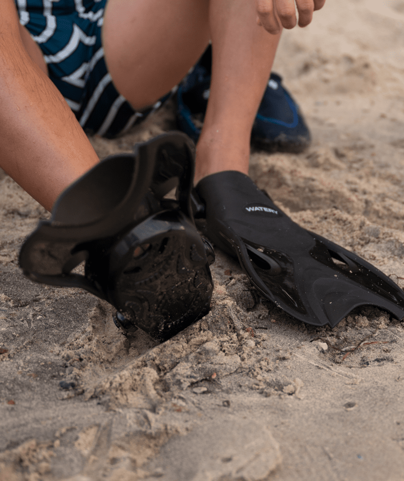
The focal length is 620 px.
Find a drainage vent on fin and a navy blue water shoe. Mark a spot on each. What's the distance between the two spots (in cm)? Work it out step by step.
Drainage vent on fin: pixel (263, 261), depth ≈ 73.7 cm
Navy blue water shoe: pixel (268, 120), depth ≈ 109.5 cm
Difference across the image ≈ 24.0 cm
Depth difference = 109.5 - 73.7 = 35.8 cm
Straight-line distance = √(difference across the image² + depth difference²) = √(24.0² + 35.8²) = 43.1 cm
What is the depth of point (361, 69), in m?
1.519
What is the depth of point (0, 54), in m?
0.651
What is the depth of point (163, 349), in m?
0.640
